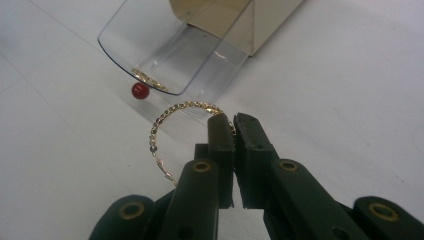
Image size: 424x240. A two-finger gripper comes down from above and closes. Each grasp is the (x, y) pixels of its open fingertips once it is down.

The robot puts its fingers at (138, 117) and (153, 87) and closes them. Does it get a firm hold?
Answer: No

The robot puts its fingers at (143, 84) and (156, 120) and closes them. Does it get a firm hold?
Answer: No

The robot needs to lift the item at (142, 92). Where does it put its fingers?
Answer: [[129, 97], [170, 106]]

